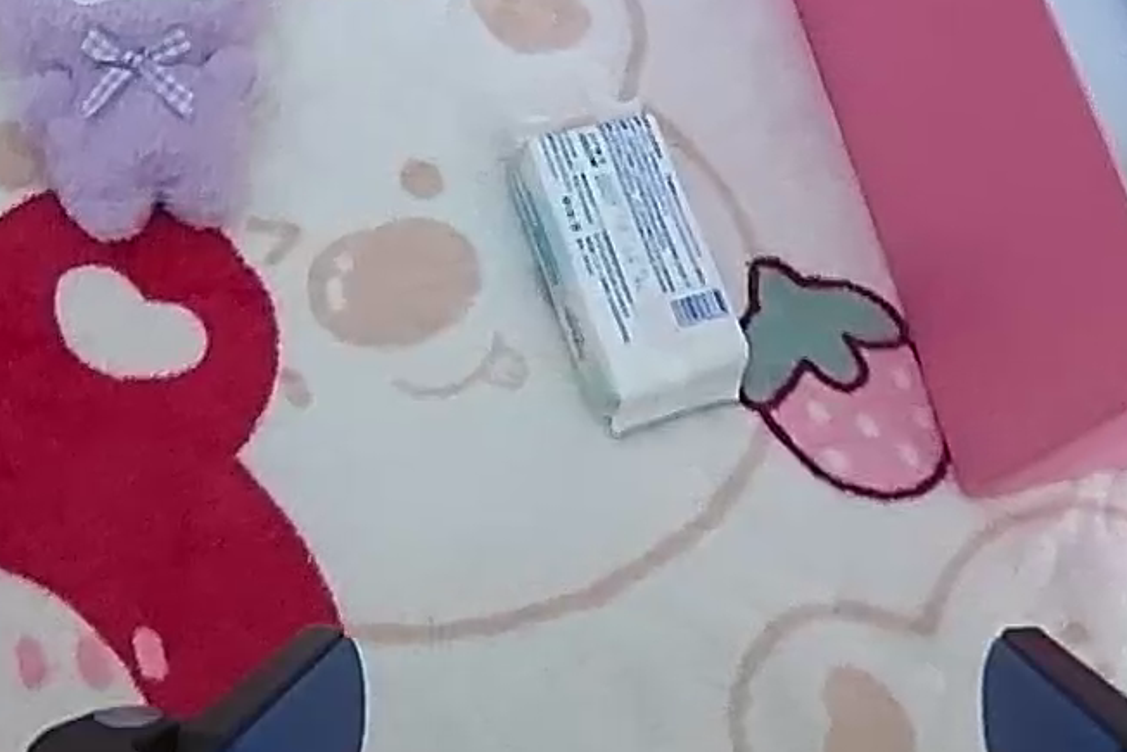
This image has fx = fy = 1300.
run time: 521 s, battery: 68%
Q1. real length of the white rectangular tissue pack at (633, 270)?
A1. 8.8 cm, roughly.

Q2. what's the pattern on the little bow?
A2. checks, like gingham

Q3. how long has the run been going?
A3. 521 s

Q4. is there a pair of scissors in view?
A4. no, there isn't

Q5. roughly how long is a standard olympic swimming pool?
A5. 50 metres

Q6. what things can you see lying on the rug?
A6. a white pack, a fuzzy purple toy and a pink box-like object

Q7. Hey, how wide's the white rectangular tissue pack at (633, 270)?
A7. Around 4.7 cm, I'd say.

